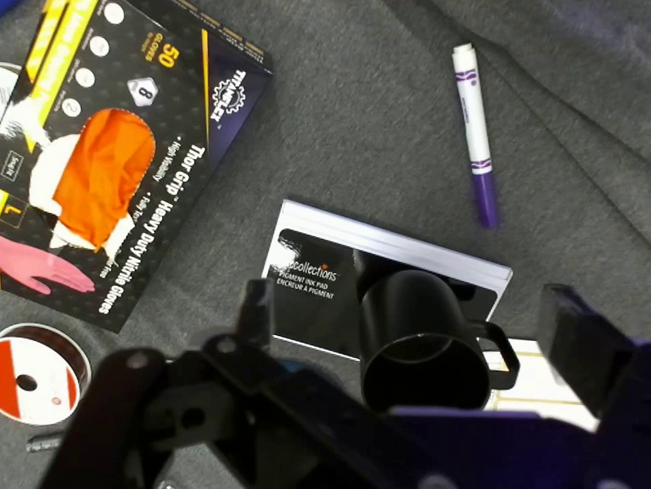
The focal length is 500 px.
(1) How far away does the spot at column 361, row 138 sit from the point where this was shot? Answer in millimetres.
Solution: 381 mm
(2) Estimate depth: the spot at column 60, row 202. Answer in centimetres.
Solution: 32.8 cm
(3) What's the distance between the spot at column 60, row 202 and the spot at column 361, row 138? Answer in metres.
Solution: 0.217 m
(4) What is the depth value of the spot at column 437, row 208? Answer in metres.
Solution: 0.400 m
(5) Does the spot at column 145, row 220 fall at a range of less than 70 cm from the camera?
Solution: yes
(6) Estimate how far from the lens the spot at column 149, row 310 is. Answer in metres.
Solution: 0.450 m
